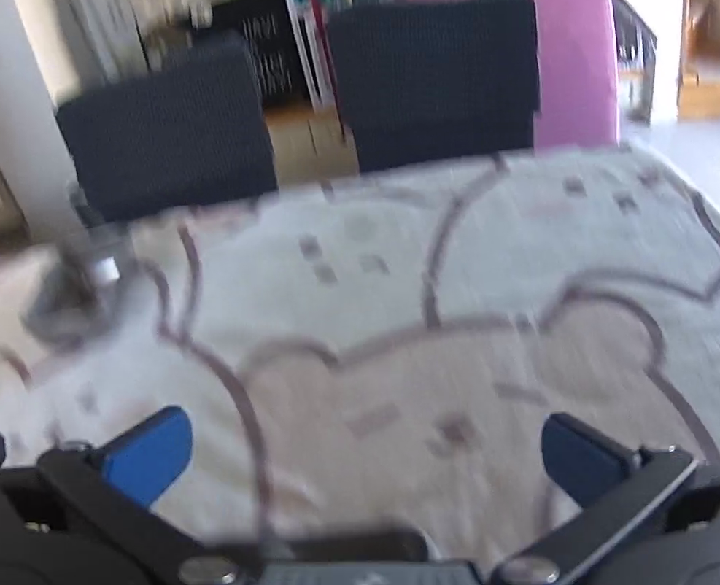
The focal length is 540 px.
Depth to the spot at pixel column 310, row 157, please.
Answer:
216.7 centimetres
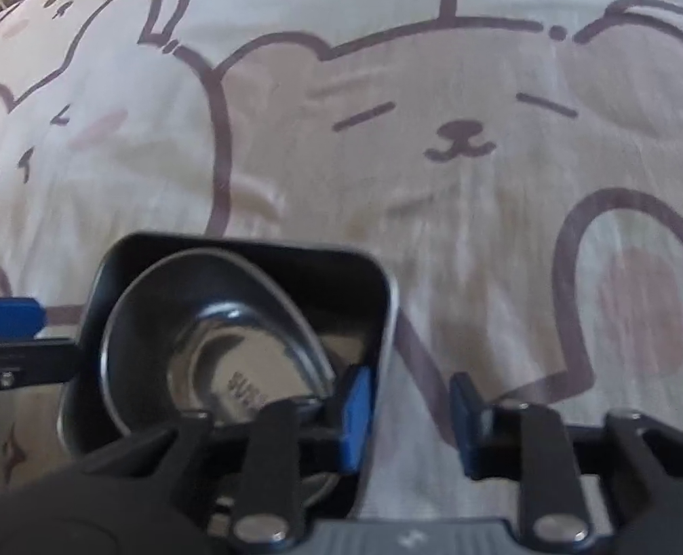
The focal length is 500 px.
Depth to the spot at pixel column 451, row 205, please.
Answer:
23.9 centimetres
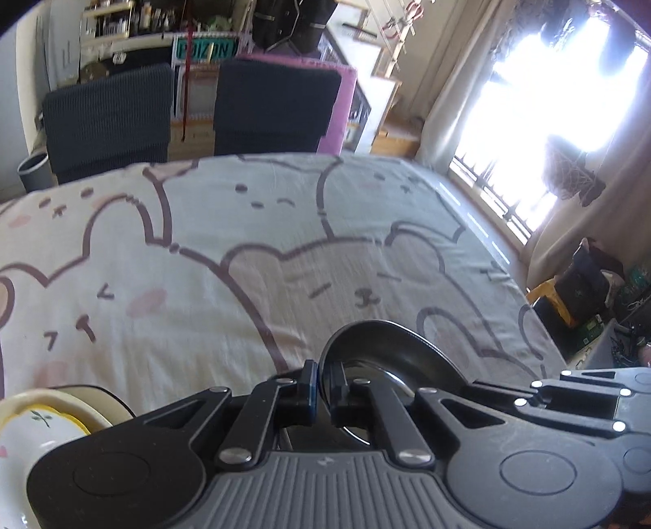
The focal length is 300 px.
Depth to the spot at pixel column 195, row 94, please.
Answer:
144.5 centimetres
